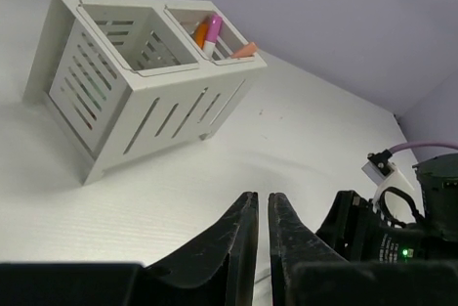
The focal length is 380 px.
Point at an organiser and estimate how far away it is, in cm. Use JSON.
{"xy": [123, 77], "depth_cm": 28.4}
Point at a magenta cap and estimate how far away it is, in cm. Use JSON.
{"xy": [217, 21], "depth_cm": 42.6}
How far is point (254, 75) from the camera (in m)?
0.423
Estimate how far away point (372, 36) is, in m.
0.790
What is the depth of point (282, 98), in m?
0.679
